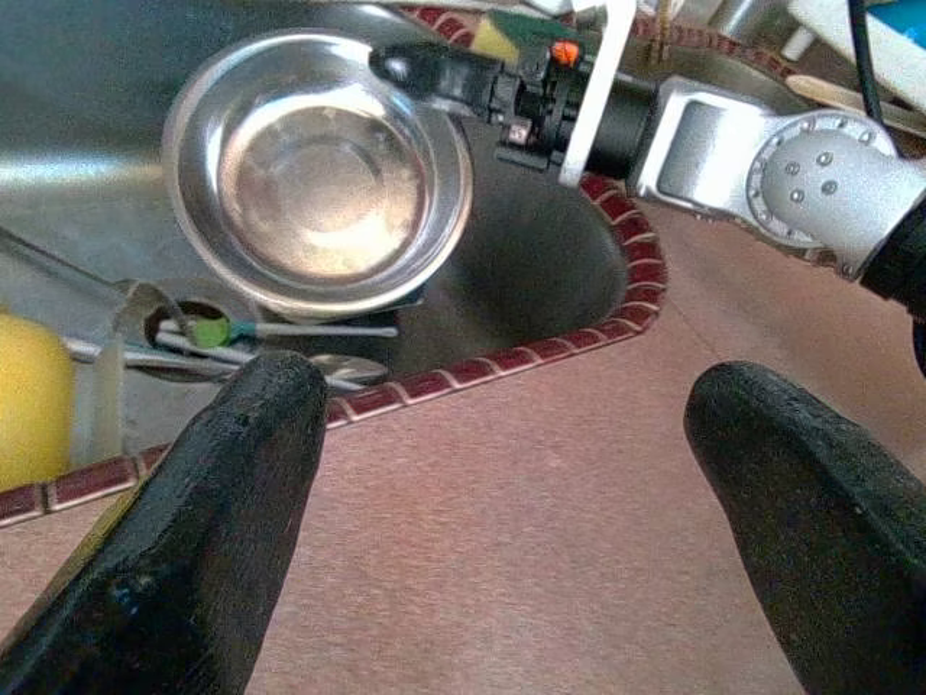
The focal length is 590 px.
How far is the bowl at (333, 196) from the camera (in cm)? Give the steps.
True size ≈ 14.0 cm
Edge pixels: (197, 74), (424, 278)
Size in the image = √((424 − 197)² + (278 − 74)²) = 305 px
Depth = focal length × true size / size in the image = 590 × 14.0 / 305 = 27.1 cm
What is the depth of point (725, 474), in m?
0.090
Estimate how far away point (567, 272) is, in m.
0.348
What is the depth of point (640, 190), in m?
0.273
